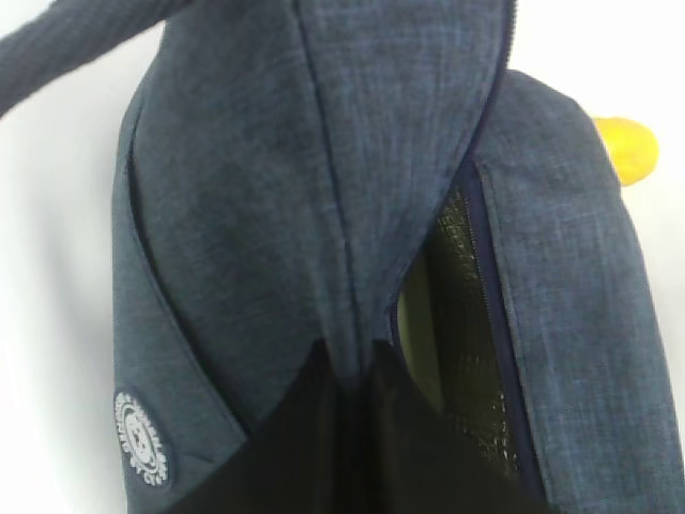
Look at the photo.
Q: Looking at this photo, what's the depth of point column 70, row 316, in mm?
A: 273 mm
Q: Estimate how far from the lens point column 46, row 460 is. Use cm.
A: 26.9 cm
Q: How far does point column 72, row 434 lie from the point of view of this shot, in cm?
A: 27.3 cm
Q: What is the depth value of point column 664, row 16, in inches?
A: 16.3 in
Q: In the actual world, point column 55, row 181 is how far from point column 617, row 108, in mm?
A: 384 mm
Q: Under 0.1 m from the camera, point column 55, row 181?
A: no
